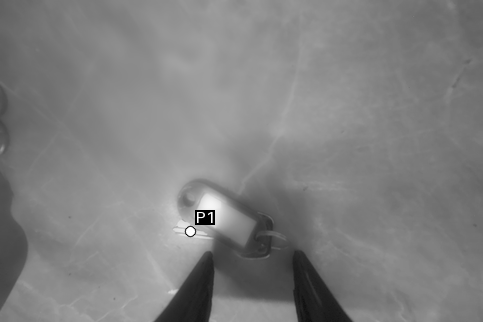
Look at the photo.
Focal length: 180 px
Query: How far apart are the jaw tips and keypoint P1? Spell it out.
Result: three centimetres
